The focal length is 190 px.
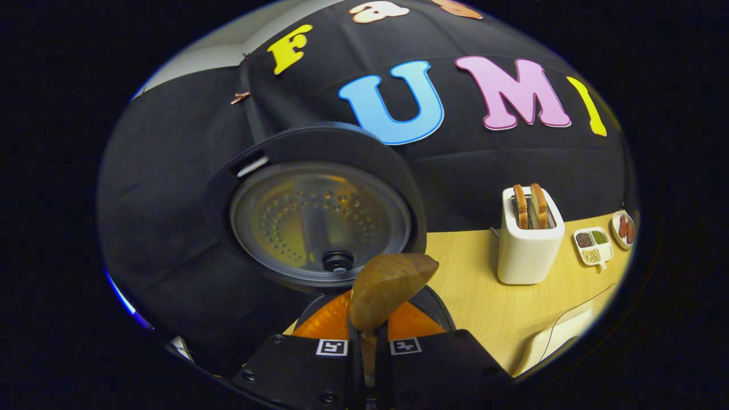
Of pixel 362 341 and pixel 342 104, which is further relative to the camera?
pixel 342 104

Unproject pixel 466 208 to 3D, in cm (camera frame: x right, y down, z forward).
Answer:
(38.1, -0.5, 61.6)

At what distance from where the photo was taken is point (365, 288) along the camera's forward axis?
8.6cm

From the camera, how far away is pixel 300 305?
3.198 feet

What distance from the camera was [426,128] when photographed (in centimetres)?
51.1

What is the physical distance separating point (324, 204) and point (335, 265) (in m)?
0.10

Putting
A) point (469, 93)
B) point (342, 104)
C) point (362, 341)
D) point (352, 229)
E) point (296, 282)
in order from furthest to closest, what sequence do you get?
point (342, 104) → point (469, 93) → point (296, 282) → point (352, 229) → point (362, 341)

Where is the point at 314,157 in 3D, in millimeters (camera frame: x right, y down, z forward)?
(-39, -45, 130)

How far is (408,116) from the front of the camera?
1.651 ft

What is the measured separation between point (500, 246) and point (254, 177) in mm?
535

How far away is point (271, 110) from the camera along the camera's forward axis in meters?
0.61

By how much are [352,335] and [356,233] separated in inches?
5.63

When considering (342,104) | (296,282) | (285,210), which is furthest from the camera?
(342,104)

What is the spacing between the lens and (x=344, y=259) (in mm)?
218

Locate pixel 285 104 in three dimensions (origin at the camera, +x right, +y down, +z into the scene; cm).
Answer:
(-33.6, -49.6, 58.9)

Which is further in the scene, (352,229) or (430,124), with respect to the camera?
(430,124)

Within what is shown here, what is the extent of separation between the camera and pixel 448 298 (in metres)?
0.37

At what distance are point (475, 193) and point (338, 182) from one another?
0.60 m

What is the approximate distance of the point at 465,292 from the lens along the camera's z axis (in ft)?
1.18

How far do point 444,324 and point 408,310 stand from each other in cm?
15.1

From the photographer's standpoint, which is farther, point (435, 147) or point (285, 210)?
point (435, 147)

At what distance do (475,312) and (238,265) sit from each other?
43.85 inches

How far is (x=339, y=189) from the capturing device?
0.17 metres
